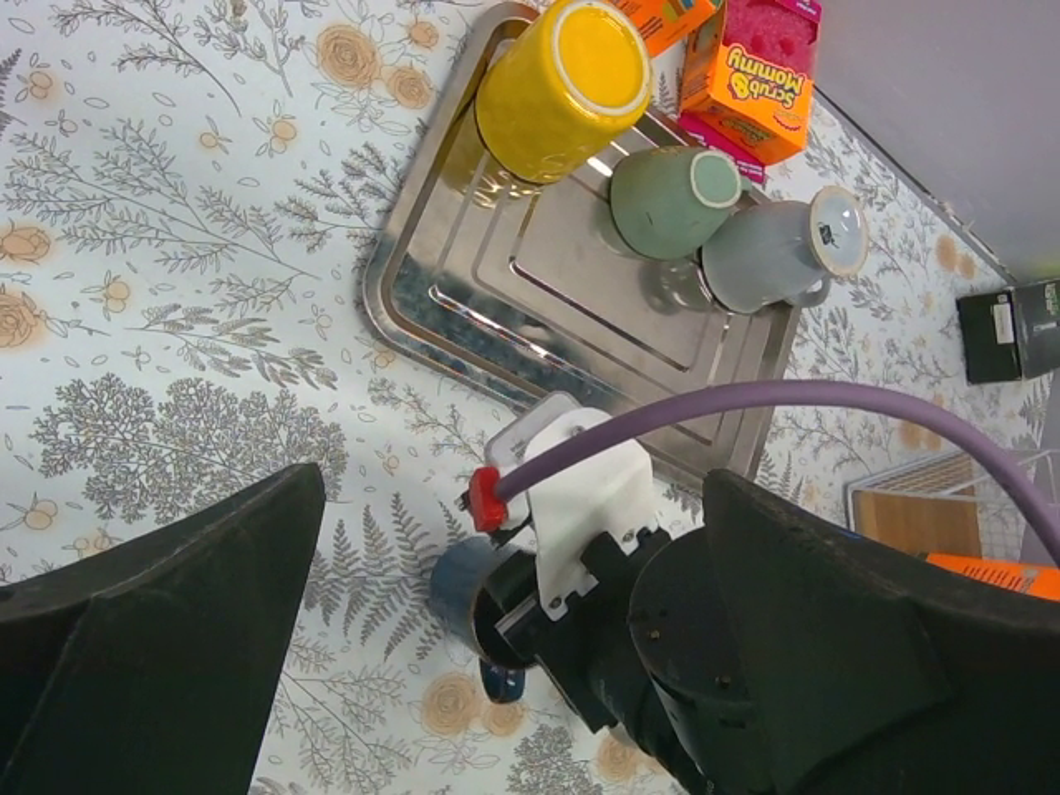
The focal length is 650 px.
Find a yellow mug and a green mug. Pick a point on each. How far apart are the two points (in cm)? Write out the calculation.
Yellow mug: at (563, 86), depth: about 36.8 cm
Green mug: at (671, 199), depth: about 45.0 cm
Gap in the image plane: about 8.9 cm
Depth gap = 45.0 - 36.8 = 8.2 cm
Distance = sqrt(gap in the image plane^2 + depth gap^2) = sqrt(8.9^2 + 8.2^2) = 12.1 cm
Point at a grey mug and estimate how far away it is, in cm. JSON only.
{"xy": [779, 250], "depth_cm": 47.3}
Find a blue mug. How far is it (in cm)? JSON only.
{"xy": [461, 592], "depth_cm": 35.1}
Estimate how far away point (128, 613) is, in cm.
7.7
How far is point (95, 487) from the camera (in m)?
0.33
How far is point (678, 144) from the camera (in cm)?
50.9
